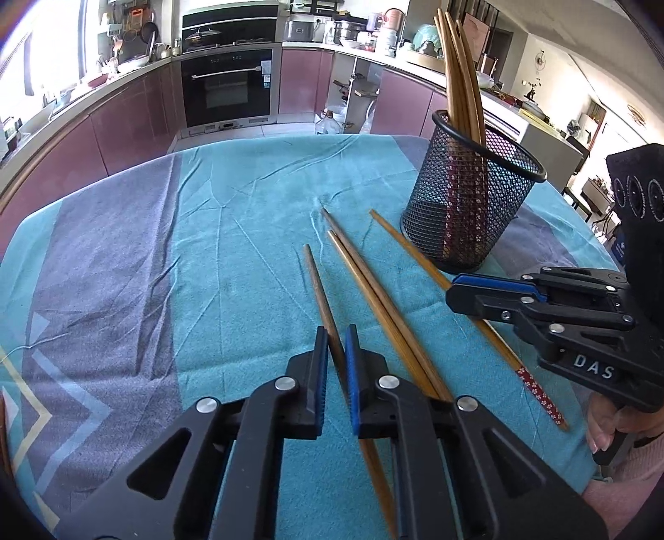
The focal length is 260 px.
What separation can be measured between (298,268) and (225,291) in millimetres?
48

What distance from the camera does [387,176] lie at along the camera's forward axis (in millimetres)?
246

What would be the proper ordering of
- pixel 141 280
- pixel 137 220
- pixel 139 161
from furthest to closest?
pixel 139 161, pixel 137 220, pixel 141 280

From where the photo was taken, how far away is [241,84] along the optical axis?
62.23 inches

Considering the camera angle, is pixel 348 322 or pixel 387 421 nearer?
pixel 387 421

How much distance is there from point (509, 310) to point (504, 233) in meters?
0.162

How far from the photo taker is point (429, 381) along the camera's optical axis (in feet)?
0.396

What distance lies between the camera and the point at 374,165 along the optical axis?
0.841 feet

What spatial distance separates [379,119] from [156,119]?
1.441m

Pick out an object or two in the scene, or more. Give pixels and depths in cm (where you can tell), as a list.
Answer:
- black mesh holder (469,216)
- oven (228,91): 159.5 cm
- teal tablecloth (228,258): 15.7 cm

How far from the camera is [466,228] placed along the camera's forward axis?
0.492 feet

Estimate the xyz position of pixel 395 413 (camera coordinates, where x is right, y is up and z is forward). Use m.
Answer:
(0.018, -0.044, 0.066)

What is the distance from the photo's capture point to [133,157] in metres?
0.880

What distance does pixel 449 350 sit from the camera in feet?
0.449

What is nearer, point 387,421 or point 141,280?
point 387,421

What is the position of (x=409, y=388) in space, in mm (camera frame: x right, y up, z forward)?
(24, -39, 74)

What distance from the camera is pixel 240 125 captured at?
1.887 metres

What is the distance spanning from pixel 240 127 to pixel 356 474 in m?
2.391
